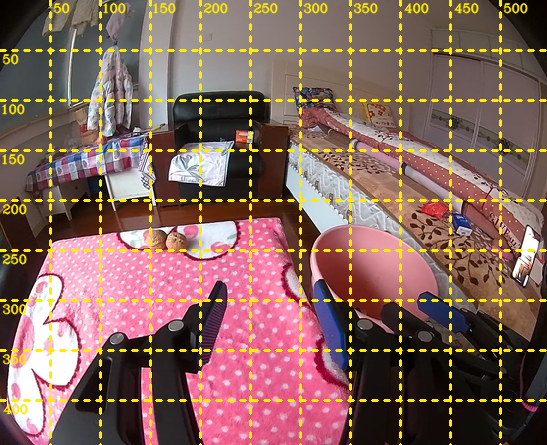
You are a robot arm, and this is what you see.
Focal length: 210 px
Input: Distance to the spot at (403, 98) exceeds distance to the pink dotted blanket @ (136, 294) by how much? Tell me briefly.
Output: Approximately 1.54 meters.
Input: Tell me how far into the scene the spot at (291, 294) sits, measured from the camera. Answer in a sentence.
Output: It's 0.27 meters away.
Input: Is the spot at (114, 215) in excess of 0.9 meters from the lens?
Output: yes
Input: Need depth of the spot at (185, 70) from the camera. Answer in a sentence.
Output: It's roughly 1.35 meters from the lens.
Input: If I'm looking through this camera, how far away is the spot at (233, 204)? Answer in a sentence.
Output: Its depth is about 1.46 meters.
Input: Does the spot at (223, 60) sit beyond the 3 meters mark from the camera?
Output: no
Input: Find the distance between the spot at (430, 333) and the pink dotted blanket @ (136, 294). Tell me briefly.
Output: Straight line: 0.33 meters.
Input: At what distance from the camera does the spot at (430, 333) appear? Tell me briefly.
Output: Close to 0.06 meters.
